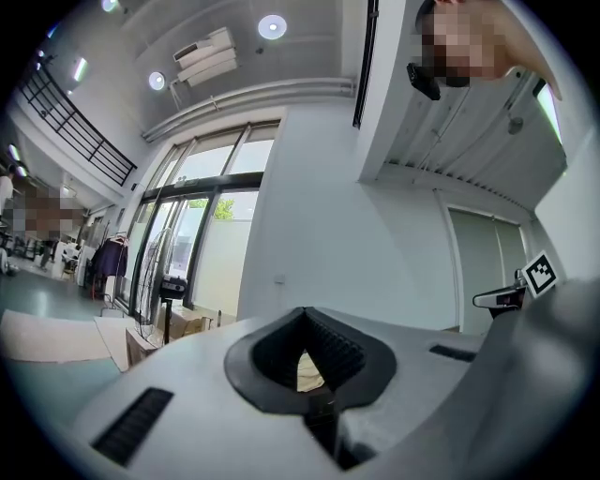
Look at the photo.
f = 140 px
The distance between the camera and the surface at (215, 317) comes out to 1.50 m.
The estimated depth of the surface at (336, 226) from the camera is 1.41 m.
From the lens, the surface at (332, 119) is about 2.08 m away.
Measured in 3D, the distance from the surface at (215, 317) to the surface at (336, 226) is 1.84 m.
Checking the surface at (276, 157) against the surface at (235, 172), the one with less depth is the surface at (276, 157).
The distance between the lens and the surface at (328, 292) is 1.21 m.
